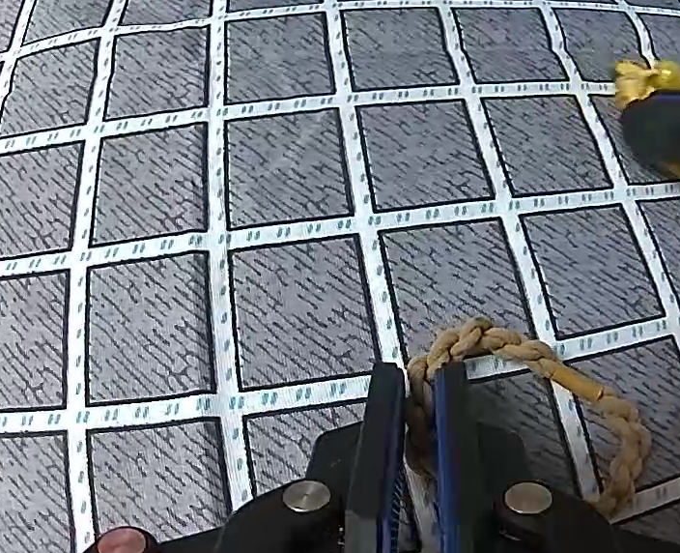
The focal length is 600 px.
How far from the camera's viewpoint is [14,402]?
0.435 ft

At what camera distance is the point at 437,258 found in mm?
153

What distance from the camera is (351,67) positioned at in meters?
0.180

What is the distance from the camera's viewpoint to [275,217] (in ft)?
0.515

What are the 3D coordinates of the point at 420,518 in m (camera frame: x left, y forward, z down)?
(-0.017, 0.124, 0.054)

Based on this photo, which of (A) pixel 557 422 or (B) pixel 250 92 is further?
(B) pixel 250 92

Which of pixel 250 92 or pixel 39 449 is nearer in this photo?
pixel 39 449

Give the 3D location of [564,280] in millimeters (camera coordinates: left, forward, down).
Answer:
(-59, 149, 2)

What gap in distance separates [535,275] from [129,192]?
11.3cm

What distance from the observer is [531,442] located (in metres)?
0.132

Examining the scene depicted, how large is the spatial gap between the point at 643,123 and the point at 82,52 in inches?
7.16

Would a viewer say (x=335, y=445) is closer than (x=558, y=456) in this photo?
Yes

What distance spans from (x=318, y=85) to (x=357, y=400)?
96 mm

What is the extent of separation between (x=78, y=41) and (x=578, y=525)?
0.662 feet

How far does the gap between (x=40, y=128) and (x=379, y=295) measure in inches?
4.68

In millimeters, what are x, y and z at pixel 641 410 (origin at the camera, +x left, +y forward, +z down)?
(-75, 134, 35)

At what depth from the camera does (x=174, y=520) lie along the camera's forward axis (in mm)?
123

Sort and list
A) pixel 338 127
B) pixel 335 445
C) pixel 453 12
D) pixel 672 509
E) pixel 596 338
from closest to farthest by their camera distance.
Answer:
pixel 335 445
pixel 672 509
pixel 596 338
pixel 338 127
pixel 453 12

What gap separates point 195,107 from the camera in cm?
17.2

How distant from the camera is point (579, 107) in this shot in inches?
7.00

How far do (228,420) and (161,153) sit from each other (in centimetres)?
7.9

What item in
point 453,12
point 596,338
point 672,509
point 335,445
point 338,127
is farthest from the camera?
point 453,12

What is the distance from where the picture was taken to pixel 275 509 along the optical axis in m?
0.078
